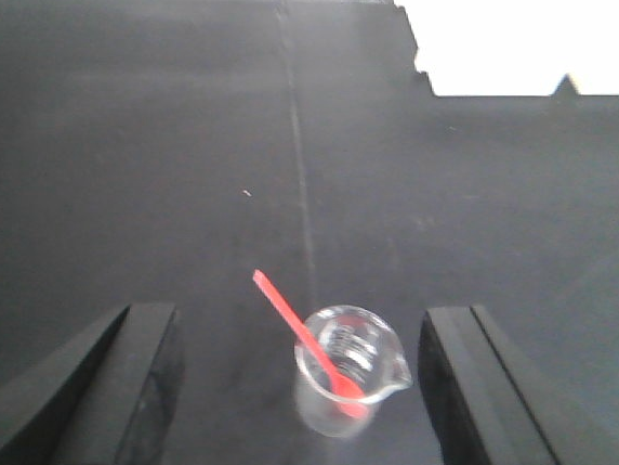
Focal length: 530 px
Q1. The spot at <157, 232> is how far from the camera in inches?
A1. About 17.2 inches

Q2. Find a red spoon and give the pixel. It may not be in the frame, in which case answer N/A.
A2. <290, 318>

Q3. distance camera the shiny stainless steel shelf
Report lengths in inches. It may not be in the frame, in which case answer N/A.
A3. N/A

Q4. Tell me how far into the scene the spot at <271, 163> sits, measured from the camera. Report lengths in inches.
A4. About 19.5 inches

